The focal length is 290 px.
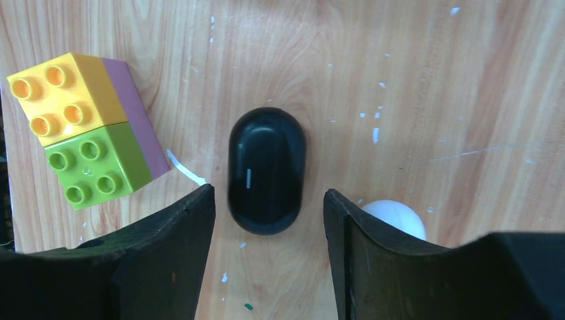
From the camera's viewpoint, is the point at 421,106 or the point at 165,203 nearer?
the point at 421,106

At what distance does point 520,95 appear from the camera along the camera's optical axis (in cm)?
14.5

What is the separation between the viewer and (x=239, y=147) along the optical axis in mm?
136

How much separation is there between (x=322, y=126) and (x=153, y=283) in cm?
10.9

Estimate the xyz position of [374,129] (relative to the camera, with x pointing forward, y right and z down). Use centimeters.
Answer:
(15.3, 5.1, -1.5)

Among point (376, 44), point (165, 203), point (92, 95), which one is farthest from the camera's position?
point (165, 203)

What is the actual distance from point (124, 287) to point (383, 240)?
6.5 centimetres

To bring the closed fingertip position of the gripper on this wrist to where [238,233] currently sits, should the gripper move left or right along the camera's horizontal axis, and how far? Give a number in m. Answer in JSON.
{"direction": "left", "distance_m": 0.019}

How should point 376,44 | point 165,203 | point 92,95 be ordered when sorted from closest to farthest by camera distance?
point 92,95 < point 376,44 < point 165,203

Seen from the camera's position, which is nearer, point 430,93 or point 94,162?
point 94,162

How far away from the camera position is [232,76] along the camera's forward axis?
15.1 centimetres

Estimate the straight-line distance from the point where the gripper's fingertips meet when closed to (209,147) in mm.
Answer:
43

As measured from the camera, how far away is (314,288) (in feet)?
0.581

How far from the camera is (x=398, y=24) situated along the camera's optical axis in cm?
14.1

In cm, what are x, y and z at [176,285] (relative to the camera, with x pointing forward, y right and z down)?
(9.2, -3.3, 4.1)

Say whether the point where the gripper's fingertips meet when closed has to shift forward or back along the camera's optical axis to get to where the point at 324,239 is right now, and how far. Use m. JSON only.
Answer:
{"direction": "forward", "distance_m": 0.020}

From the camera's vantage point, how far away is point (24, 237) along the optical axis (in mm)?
180

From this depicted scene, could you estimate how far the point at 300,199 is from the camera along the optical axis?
14.8cm

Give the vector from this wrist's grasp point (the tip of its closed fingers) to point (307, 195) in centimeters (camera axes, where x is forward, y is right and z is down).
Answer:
(1.4, 2.2, 0.3)

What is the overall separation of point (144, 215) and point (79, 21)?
0.111 m

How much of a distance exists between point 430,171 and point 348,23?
0.090 m

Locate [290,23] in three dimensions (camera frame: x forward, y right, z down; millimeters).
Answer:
(144, 5, -68)

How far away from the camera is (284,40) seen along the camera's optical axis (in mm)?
146

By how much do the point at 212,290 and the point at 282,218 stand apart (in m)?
0.078

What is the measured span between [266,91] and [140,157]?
0.071 m

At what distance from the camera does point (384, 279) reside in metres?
0.061

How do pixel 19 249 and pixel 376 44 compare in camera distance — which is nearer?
pixel 376 44
